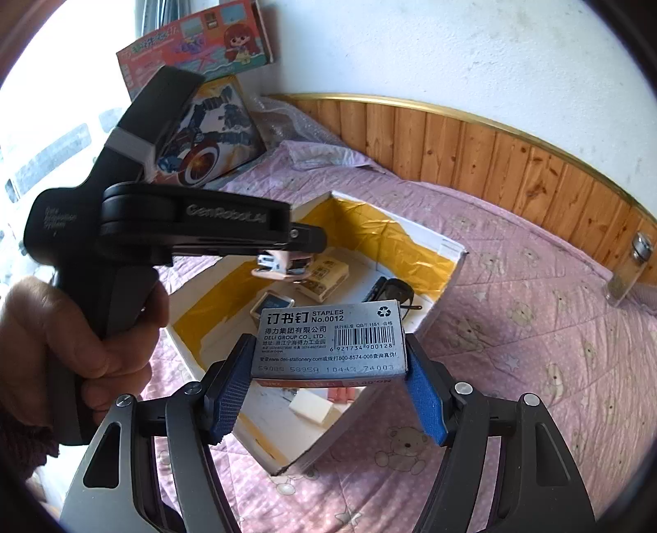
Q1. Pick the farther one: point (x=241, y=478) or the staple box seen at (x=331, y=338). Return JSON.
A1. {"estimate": "point (x=241, y=478)"}

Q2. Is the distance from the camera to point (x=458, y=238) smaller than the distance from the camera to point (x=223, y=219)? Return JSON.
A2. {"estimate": false}

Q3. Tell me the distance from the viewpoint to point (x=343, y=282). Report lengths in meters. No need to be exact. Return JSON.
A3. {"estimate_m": 0.41}

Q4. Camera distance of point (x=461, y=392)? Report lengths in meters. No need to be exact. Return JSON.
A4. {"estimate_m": 0.07}

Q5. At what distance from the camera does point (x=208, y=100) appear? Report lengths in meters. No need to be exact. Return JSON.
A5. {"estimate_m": 0.61}

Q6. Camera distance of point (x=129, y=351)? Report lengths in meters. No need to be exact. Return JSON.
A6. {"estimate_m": 0.09}

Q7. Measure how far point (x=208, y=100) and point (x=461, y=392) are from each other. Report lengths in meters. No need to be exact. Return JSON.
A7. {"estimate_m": 0.90}

